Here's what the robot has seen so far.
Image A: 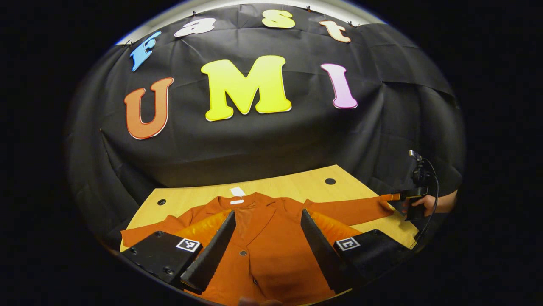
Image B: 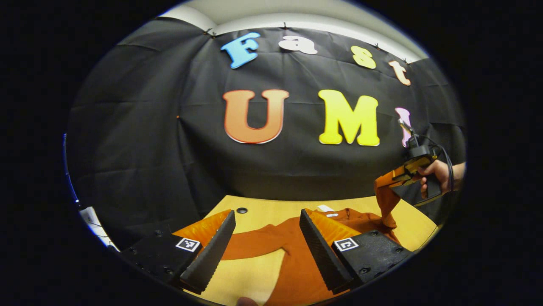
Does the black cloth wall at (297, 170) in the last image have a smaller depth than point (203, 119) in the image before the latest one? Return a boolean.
false
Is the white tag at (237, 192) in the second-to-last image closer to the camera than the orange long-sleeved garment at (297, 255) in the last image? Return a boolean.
false
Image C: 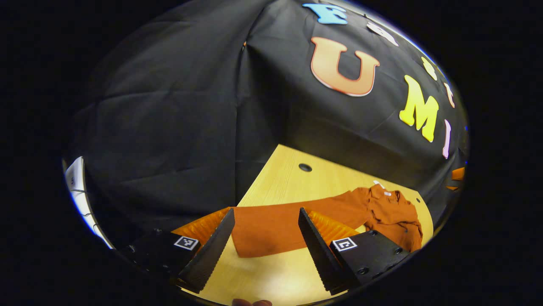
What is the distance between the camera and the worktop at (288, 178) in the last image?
approximately 39.2 cm
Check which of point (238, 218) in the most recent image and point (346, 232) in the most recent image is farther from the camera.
point (238, 218) in the most recent image
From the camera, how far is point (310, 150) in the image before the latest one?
approximately 57.7 cm
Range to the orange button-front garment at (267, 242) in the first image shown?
approximately 28.9 cm
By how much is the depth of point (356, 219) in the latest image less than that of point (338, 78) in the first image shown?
22.3 cm
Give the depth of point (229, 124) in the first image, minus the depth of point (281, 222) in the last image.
25.3 cm
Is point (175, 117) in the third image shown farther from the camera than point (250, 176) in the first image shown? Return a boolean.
false
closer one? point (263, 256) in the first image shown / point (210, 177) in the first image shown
point (263, 256) in the first image shown
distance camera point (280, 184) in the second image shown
approximately 64.0 cm
